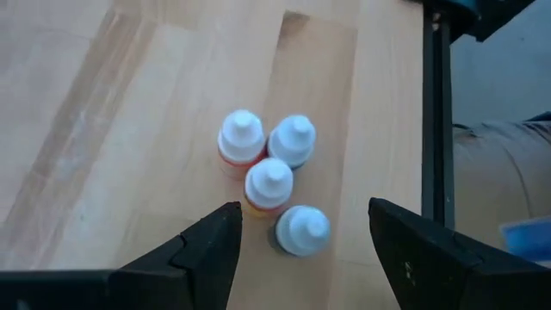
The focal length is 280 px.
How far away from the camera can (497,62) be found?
47.22 inches

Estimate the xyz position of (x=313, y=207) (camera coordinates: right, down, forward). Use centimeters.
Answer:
(1.7, 2.4, 13.5)

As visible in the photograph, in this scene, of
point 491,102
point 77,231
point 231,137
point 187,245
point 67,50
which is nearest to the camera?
point 187,245

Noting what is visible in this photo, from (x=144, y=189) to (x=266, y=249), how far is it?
62mm

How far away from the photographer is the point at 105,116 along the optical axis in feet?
0.436

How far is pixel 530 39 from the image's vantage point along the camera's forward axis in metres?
1.295

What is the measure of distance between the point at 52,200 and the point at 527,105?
1551mm

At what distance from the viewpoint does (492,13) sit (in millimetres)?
386

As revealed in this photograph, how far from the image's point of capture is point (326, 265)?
12.8cm

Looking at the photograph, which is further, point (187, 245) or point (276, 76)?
point (276, 76)

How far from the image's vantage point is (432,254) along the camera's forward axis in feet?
0.228

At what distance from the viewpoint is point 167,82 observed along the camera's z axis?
0.143 metres

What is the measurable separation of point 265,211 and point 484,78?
1.395 meters

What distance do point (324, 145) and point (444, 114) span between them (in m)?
0.078

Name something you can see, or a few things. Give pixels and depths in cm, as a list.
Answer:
- black frame rail (435,112): 16.3 cm

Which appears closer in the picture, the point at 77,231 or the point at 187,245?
the point at 187,245

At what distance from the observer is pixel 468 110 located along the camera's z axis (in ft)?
3.561

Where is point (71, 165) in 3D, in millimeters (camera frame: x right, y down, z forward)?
(-93, 4, 124)
